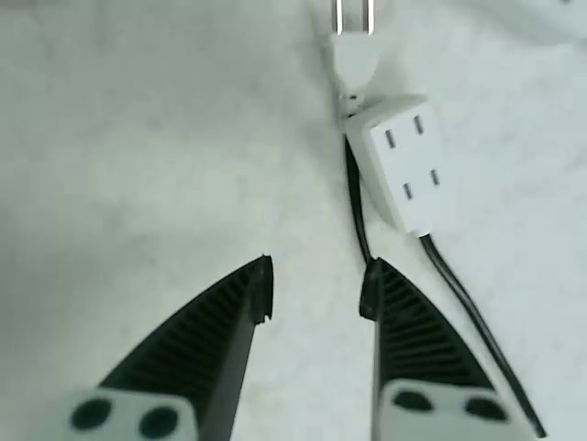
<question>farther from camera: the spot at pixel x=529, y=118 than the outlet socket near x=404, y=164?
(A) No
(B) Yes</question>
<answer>(B) Yes</answer>
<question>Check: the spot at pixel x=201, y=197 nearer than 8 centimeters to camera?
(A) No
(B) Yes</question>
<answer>(A) No</answer>
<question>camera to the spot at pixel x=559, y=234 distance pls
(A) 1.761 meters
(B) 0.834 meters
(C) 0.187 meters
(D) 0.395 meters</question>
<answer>(C) 0.187 meters</answer>
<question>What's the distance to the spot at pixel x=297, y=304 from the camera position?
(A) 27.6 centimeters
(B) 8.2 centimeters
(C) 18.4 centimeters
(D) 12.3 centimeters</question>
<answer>(C) 18.4 centimeters</answer>
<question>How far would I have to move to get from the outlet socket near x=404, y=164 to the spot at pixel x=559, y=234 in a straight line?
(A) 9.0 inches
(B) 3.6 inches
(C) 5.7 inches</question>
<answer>(B) 3.6 inches</answer>
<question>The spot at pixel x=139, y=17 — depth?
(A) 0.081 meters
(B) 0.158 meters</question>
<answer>(B) 0.158 meters</answer>
